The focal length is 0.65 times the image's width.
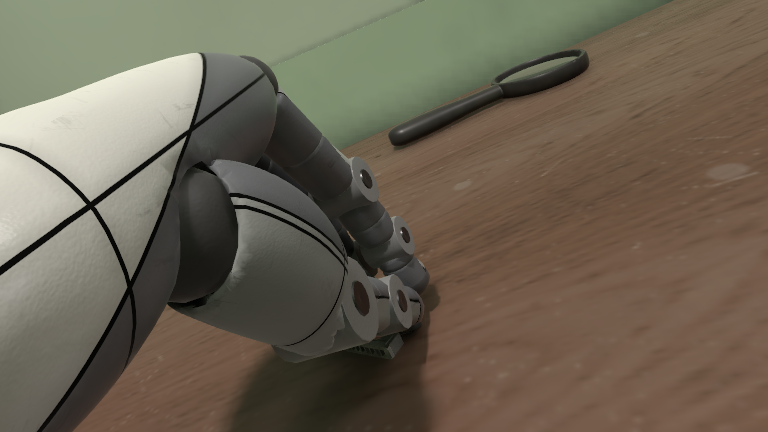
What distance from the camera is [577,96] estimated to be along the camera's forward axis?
368 millimetres

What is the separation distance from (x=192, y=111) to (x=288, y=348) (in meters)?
0.06

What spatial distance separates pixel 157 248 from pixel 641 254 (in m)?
0.16

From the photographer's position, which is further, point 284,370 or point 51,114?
point 284,370

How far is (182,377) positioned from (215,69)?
16.4 cm

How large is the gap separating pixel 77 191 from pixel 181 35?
0.46m

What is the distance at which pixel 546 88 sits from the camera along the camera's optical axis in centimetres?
41.2

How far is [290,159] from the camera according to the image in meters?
0.15

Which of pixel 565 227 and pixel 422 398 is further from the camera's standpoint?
pixel 565 227

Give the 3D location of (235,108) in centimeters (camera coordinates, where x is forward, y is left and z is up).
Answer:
(10.5, 3.1, 2.2)

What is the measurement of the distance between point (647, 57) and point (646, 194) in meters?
0.23

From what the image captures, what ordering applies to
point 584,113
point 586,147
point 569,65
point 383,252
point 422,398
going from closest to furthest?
point 422,398, point 383,252, point 586,147, point 584,113, point 569,65

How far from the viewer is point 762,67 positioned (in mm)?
283

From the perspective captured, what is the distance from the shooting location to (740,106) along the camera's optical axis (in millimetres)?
250

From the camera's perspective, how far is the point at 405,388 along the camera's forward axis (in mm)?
162

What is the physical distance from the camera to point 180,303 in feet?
0.30

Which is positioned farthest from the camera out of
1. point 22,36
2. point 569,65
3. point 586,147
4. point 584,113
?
point 22,36

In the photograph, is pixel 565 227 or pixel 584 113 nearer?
pixel 565 227

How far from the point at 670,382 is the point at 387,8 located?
0.45m

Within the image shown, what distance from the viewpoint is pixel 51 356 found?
0.184 ft

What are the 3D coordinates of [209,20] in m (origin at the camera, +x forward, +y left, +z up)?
(0.470, 0.163, 0.183)

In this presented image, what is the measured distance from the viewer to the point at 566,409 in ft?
0.43

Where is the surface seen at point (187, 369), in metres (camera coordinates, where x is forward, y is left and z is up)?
(0.229, 0.090, -0.070)
